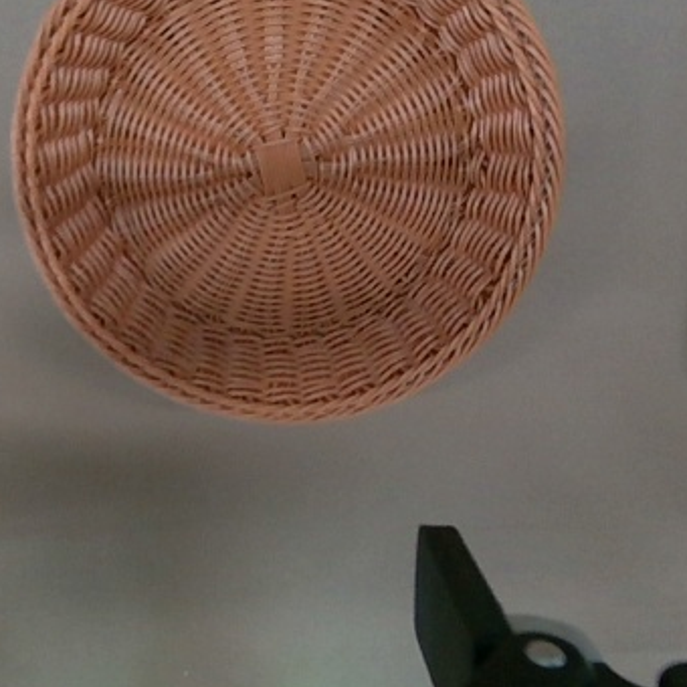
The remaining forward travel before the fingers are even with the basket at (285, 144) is 0.308 meters.
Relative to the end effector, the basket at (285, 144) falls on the right.
